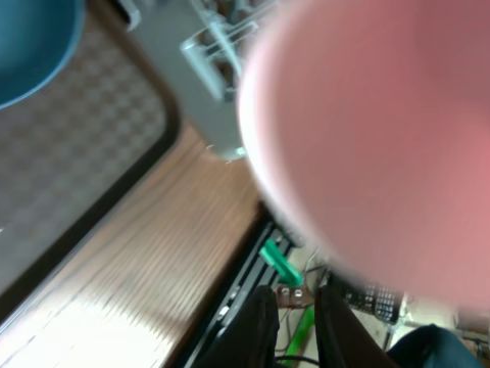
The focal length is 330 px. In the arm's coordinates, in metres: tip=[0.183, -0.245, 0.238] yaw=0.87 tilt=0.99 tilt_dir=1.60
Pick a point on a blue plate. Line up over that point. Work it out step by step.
Blue plate: pixel (20, 32)
Where the gripper would land: (54, 254)
Gap right in the image ≈ -0.037 m
Gap up in the image ≈ 0.162 m
Image right, in the arm's axes = (cos(yaw), sin(yaw)) = (cos(0.87), sin(0.87)) = (0.645, 0.764)
Image up, in the arm's axes = (-sin(yaw), cos(yaw)) = (-0.764, 0.645)
Move = gap right × image right + gap up × image up = -0.037 × (0.645, 0.764) + 0.162 × (-0.764, 0.645) = (-0.148, 0.076) m
New position = tip + move = (0.183, -0.245) + (-0.148, 0.076) = (0.035, -0.169) m
Distance to move = √((-0.148)² + 0.076²) = 0.166 m
Lined up before moving (within 0.02 m)? 0.166 ≥ 0.02, so no
